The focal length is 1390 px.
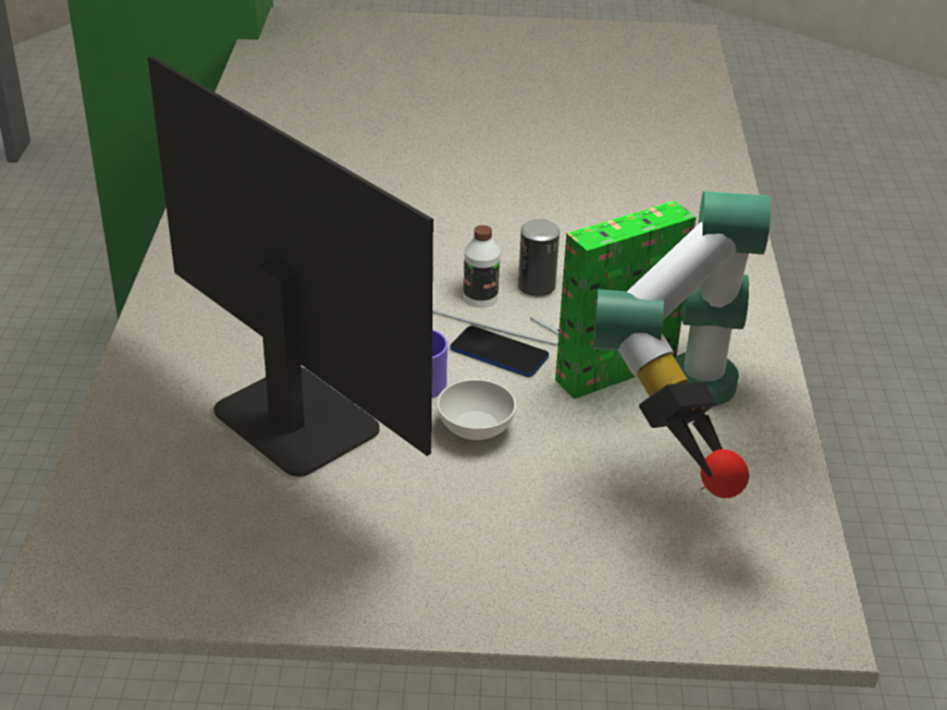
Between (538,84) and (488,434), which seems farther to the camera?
(538,84)

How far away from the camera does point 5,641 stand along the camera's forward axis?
1.759m

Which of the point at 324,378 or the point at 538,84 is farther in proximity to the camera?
the point at 538,84

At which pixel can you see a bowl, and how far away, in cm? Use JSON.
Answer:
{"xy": [476, 409], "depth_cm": 211.7}

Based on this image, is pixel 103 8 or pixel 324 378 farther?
pixel 103 8

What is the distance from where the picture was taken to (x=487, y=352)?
7.322 feet

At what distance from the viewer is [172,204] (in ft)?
6.878

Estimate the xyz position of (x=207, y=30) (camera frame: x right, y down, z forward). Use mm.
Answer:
(-610, -744, 3181)

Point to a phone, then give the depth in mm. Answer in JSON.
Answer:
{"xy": [499, 351], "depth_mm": 2234}

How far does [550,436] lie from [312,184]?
0.556 metres

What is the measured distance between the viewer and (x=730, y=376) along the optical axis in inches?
84.75

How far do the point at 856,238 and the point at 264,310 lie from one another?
2805mm

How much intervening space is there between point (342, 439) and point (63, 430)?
1.664 meters

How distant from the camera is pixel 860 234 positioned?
14.228 feet

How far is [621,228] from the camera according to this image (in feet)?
6.689

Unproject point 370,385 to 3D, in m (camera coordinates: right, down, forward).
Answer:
(-0.140, 0.042, 1.884)

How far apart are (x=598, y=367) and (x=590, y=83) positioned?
109.9 centimetres

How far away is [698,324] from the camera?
2.081m

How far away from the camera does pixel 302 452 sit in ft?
6.633
